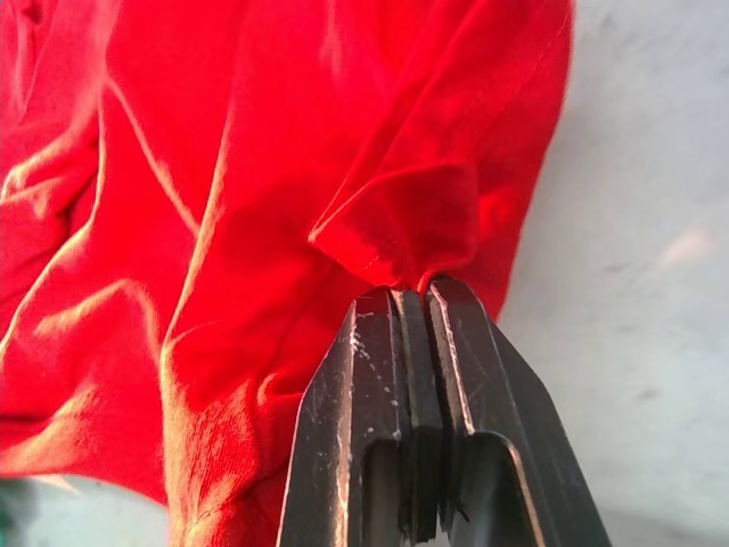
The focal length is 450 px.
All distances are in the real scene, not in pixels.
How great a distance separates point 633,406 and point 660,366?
0.038 ft

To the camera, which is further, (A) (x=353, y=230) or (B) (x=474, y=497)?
(A) (x=353, y=230)

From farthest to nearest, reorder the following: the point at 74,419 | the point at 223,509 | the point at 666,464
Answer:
the point at 74,419
the point at 666,464
the point at 223,509

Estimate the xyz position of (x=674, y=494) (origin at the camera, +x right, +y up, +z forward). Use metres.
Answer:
(0.071, -0.051, 0.102)

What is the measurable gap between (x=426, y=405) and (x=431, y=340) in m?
0.013

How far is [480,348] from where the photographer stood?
0.220ft

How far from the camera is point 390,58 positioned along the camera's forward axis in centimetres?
11.5

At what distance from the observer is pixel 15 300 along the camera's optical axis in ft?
0.563

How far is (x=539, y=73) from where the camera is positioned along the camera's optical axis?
0.104 m

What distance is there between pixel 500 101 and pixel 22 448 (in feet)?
0.613

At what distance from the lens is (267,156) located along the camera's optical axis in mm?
119

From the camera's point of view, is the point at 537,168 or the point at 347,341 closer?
the point at 347,341

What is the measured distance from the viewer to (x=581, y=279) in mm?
117

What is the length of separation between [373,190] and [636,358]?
0.079 m

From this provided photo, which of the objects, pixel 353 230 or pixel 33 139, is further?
pixel 33 139

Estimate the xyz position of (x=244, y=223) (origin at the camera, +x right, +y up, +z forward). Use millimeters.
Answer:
(-31, 12, 113)

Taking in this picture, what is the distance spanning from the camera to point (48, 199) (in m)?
0.179

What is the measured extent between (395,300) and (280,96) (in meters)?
0.075

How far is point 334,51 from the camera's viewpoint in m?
0.121

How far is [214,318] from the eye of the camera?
0.106 metres

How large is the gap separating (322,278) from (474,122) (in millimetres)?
51

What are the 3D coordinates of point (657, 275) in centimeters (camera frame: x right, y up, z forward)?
(7.4, -0.1, 11.2)

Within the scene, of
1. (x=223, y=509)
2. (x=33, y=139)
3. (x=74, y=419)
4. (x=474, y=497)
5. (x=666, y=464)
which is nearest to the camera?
(x=474, y=497)
